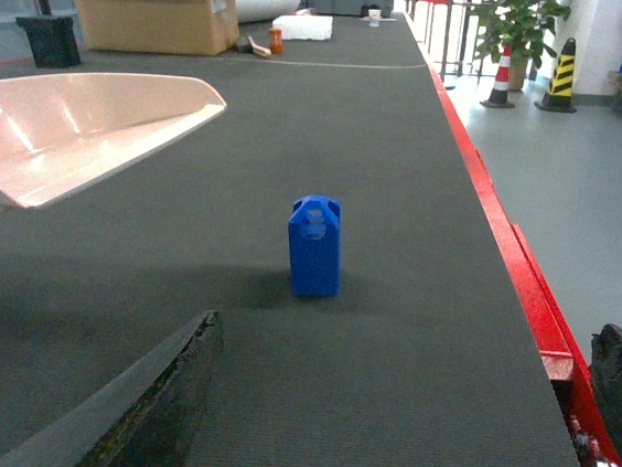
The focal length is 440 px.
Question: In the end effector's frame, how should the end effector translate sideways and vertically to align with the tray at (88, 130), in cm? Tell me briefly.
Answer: Move 26.9 centimetres to the left and 7.2 centimetres down.

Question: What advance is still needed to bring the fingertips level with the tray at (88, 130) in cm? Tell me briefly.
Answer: 31.4 centimetres more.

